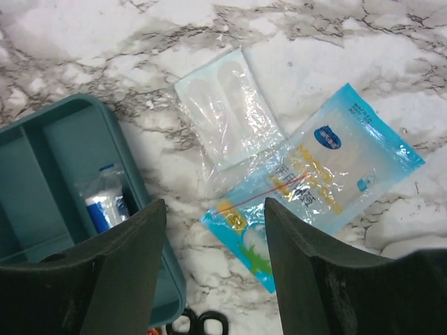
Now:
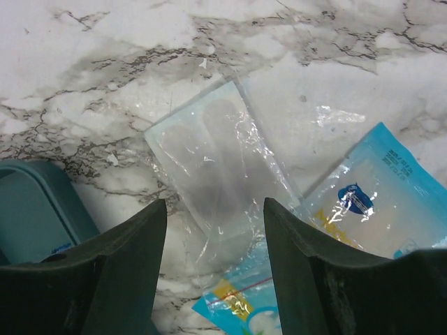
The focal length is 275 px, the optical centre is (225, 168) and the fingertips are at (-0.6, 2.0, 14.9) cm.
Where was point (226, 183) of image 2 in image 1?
[231, 123]
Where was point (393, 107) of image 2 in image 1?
[356, 72]
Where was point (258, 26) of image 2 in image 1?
[259, 13]
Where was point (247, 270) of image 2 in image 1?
[243, 189]
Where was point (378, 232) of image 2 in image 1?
[345, 163]
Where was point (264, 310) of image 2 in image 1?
[255, 225]
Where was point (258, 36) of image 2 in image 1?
[259, 19]
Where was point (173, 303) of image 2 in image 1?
[185, 223]
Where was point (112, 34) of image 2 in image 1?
[158, 15]
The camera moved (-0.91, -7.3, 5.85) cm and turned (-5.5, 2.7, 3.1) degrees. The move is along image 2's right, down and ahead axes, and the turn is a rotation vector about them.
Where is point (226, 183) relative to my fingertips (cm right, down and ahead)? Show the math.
Same point in image 1: (231, 123)
Lens distortion: small
Corrected for the turn = (231, 123) rotated by (5.5, -2.7, -3.1) degrees = (215, 95)
Disparity in y = 95 - 183 = -88 px
Pixels from centre = 95 - 168 = -73 px
Depth = (focal length * move down - pixels from centre * move ahead) / disparity = (275 * (-7.3) - (-73) * 5.85) / (-88) = (-2007.5 - (-427.05)) / (-88) = -1580.45 / (-88) = 18.0 cm
Right of the camera = (x - centre x) * depth / focal length = (226 - 225) * 18.0 / 275 = 0.1 cm
Down from the camera = (y - centre y) * depth / focal length = (183 - 168) * 18.0 / 275 = 1.0 cm
From the fingertips = (right, down, depth) - fingertips = (0.1, 1.0, 18.0) - (-0.6, 2.0, 14.9) = (0.7, -1.0, 3.1) cm
Is that point where the fingertips would close? no
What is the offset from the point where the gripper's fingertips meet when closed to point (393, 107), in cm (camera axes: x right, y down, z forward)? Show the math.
Same point in image 1: (356, 72)
Lens distortion: small
Corrected for the turn = (356, 72) rotated by (5.5, -2.7, -3.1) degrees = (339, 37)
Disparity in y = 37 - 107 = -70 px
Pixels from centre = 37 - 168 = -131 px
Depth = (focal length * move down - pixels from centre * move ahead) / disparity = (275 * (-7.3) - (-131) * 5.85) / (-70) = (-2007.5 - (-766.35)) / (-70) = -1241.15 / (-70) = 17.7 cm
Right of the camera: about 11.0 cm
Down from the camera: about -4.0 cm
From the fingertips = (right, down, depth) - fingertips = (11.0, -4.0, 17.7) - (-0.6, 2.0, 14.9) = (11.6, -6.0, 2.8) cm
Is that point where the fingertips would close? no
